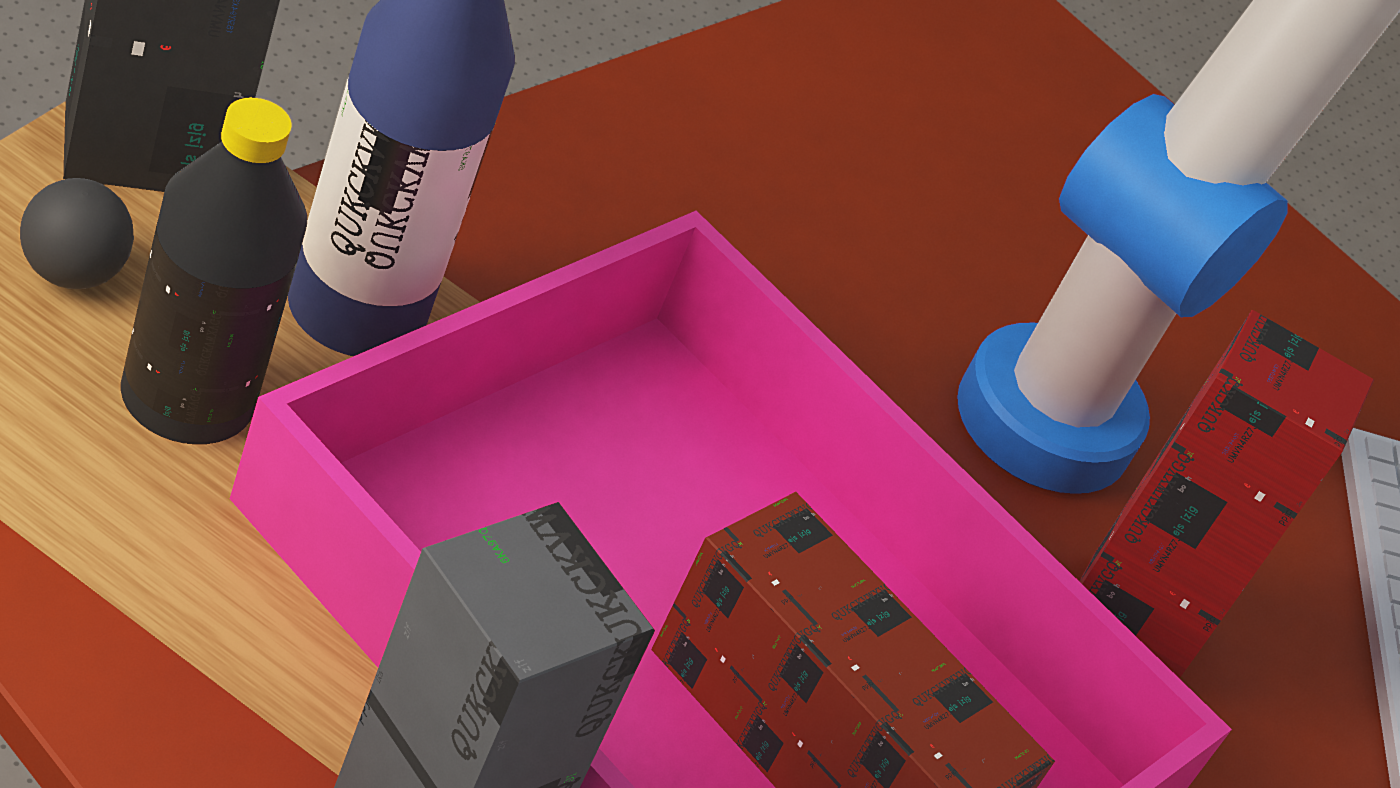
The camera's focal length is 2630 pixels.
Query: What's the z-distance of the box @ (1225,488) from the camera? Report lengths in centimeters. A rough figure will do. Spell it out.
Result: One hundred thirty-one centimetres.
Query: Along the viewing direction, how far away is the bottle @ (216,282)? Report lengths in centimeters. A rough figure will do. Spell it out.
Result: One hundred twenty-three centimetres.
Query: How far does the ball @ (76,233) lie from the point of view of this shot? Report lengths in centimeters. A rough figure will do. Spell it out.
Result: One hundred thirty-two centimetres.
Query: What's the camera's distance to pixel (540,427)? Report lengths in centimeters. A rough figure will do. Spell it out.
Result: One hundred thirty-nine centimetres.
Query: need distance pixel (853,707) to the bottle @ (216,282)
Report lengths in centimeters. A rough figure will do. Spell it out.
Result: Thirty-six centimetres.
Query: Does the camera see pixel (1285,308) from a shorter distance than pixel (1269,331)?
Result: No.
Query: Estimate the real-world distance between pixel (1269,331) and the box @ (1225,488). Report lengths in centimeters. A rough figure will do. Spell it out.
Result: Eight centimetres.
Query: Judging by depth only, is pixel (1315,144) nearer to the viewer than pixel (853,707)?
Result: No.
